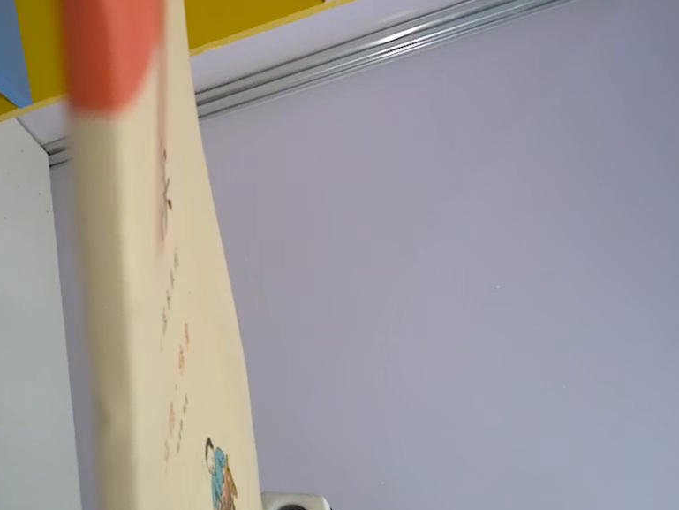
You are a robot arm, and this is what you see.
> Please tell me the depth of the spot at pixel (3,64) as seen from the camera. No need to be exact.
about 16 in
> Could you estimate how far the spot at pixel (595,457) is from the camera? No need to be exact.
about 32 in
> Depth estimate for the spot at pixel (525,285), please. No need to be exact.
about 34 in
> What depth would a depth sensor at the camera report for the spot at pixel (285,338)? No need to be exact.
about 33 in
